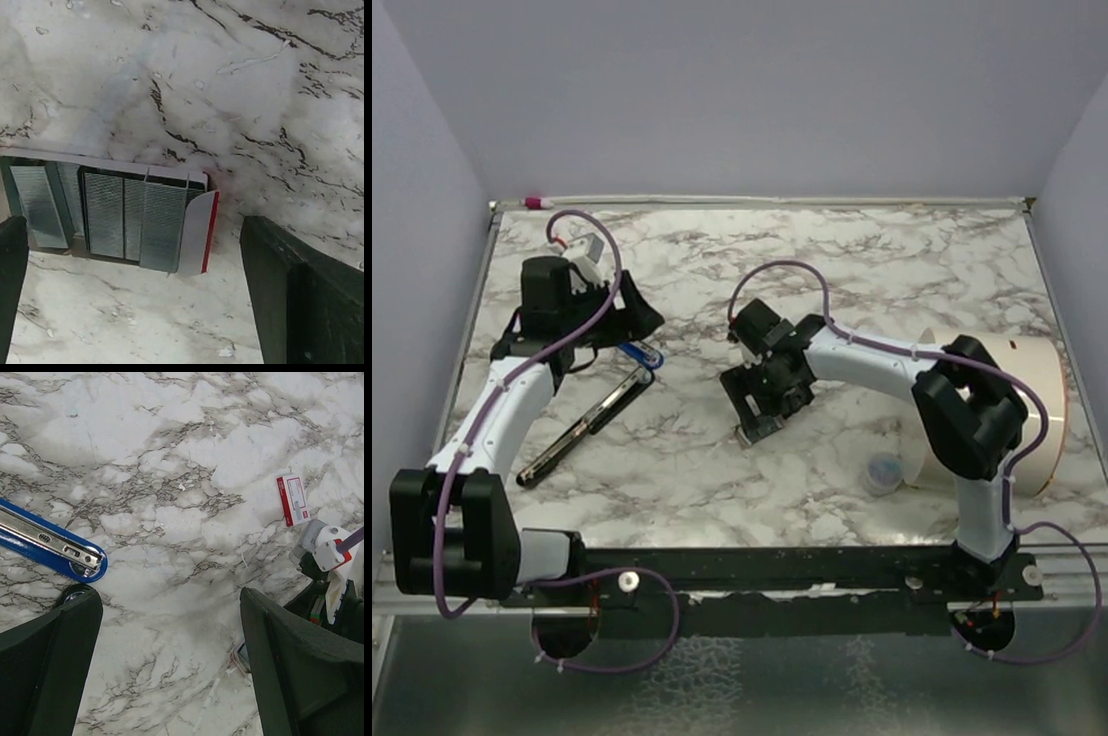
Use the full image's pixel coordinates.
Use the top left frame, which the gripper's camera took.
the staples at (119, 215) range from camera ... 15 cm
